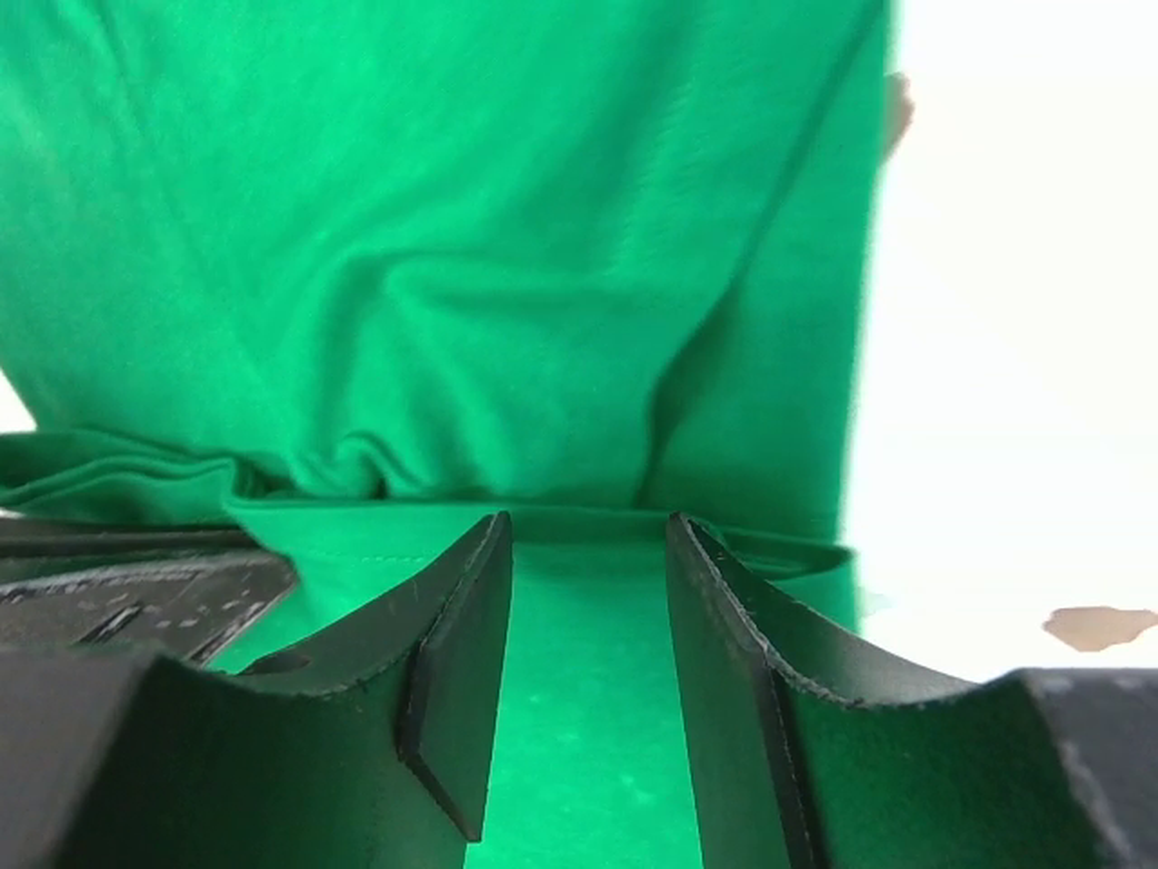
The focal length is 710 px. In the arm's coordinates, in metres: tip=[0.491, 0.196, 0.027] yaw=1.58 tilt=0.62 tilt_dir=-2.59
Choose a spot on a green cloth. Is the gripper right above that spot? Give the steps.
Green cloth: pixel (364, 276)
Where the gripper would land: (594, 522)
Offset right in the picture ~ -0.050 m
Offset up in the picture ~ 0.050 m
Picture right, in the arm's axes = (cos(yaw), sin(yaw)) = (cos(1.58), sin(1.58)) = (-0.009, 1.000)
Picture up, in the arm's axes = (-sin(yaw), cos(yaw)) = (-1.000, -0.009)
Move = offset right * picture right + offset up * picture up = -0.050 * (-0.009, 1.000) + 0.050 * (-1.000, -0.009) = (-0.050, -0.050) m
Target = tip + move = (0.491, 0.196) + (-0.050, -0.050) = (0.441, 0.146) m
Distance to move = sqrt((-0.050)**2 + (-0.050)**2) = 0.071 m
Lined up (within 0.02 m)? 0.071 >= 0.02, so no
